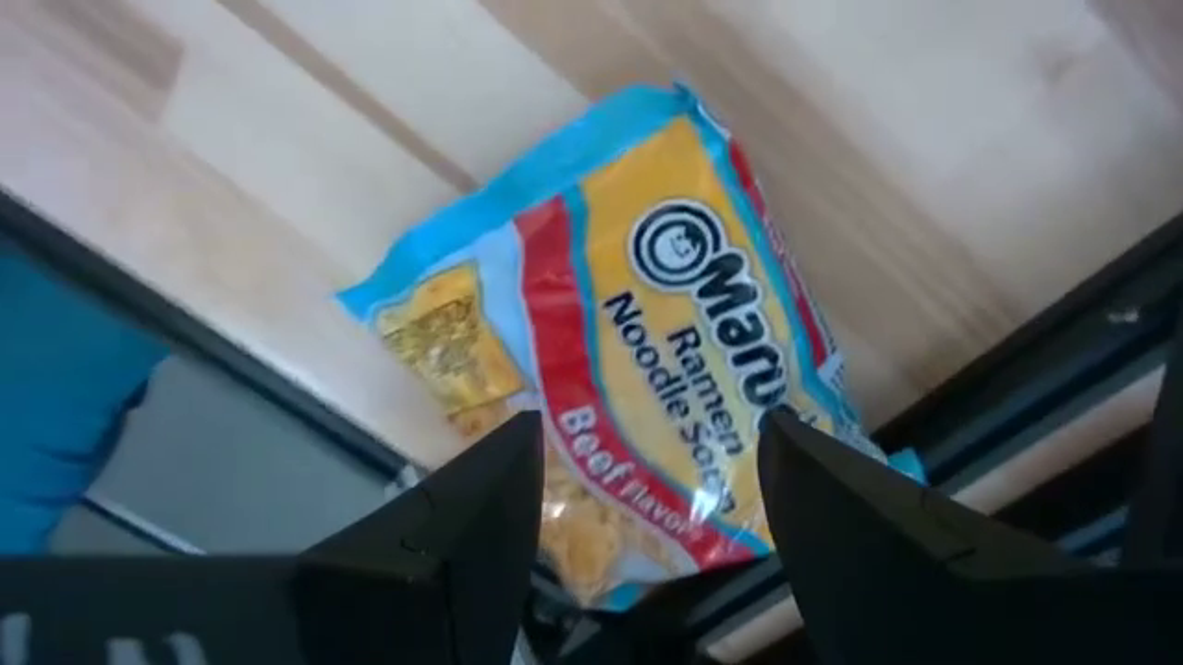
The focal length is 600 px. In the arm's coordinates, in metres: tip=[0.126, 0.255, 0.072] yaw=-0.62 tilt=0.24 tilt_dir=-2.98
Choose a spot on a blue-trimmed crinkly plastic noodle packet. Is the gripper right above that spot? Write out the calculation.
Blue-trimmed crinkly plastic noodle packet: at (588, 298)
Going straight down, the gripper lands at: (679, 263)
Error right in the image ≈ -0.021 m
Error up in the image ≈ 0.005 m (measured parallel to the ground, though from here the point appears below the landing spot)
Image right, in the arm's axes = (cos(yaw), sin(yaw)) = (cos(-0.62), sin(-0.62)) = (0.814, -0.581)
Image up, in the arm's axes = (-sin(yaw), cos(yaw)) = (0.581, 0.814)
Move = error right × image right + error up × image up = -0.021 × (0.814, -0.581) + 0.005 × (0.581, 0.814) = (-0.014, 0.016) m
Goal = tip + move = (0.126, 0.255) + (-0.014, 0.016) = (0.112, 0.271) m
Distance to move = √((-0.014)² + 0.016²) = 0.021 m
Lined up (within 0.02 m)? 0.021 ≥ 0.02, so no
